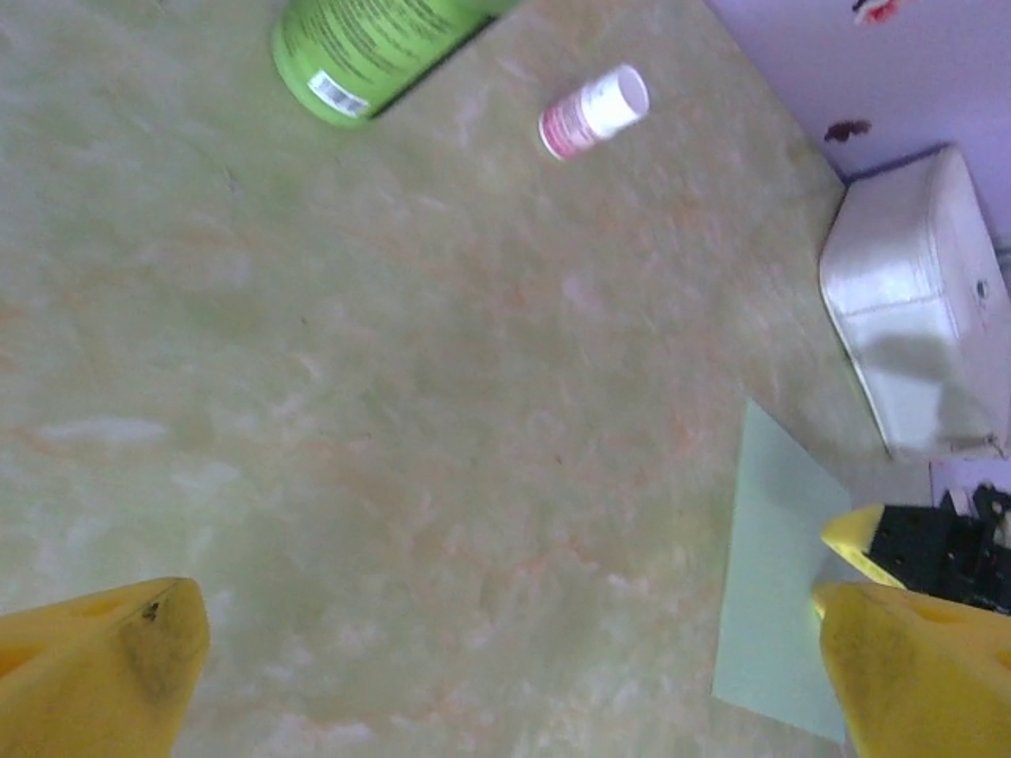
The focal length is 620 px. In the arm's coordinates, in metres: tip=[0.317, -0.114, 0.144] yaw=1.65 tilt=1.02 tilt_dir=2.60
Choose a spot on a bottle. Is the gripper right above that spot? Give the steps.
Bottle: at (349, 56)
Going straight down, the gripper lands at: (217, 553)
Offset right in the image ≈ 0.008 m
Offset up in the image ≈ 0.159 m
Image right, in the arm's axes = (cos(yaw), sin(yaw)) = (cos(1.65), sin(1.65)) = (-0.079, 0.997)
Image up, in the arm's axes = (-sin(yaw), cos(yaw)) = (-0.997, -0.079)
Move = offset right * image right + offset up * image up = 0.008 * (-0.079, 0.997) + 0.159 * (-0.997, -0.079) = (-0.159, -0.005) m
Target = tip + move = (0.317, -0.114) + (-0.159, -0.005) = (0.158, -0.119) m
Length of the move = sqrt((-0.159)^2 + (-0.005)^2) = 0.159 m
Lined up (within 0.02 m)? 0.159 >= 0.02, so no
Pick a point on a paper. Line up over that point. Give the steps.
Paper: at (770, 671)
Going straight down, the gripper lands at: (217, 553)
Offset right in the image ≈ 0.359 m
Offset up in the image ≈ -0.076 m
Image right, in the arm's axes = (cos(yaw), sin(yaw)) = (cos(1.65), sin(1.65)) = (-0.079, 0.997)
Image up, in the arm's axes = (-sin(yaw), cos(yaw)) = (-0.997, -0.079)
Move = offset right * image right + offset up * image up = 0.359 * (-0.079, 0.997) + (-0.076) * (-0.997, -0.079) = (0.047, 0.364) m
Target = tip + move = (0.317, -0.114) + (0.047, 0.364) = (0.364, 0.250) m
Length of the move = sqrt(0.047^2 + 0.364^2) = 0.367 m
Lined up before moving (within 0.02 m)? 0.367 >= 0.02, so no
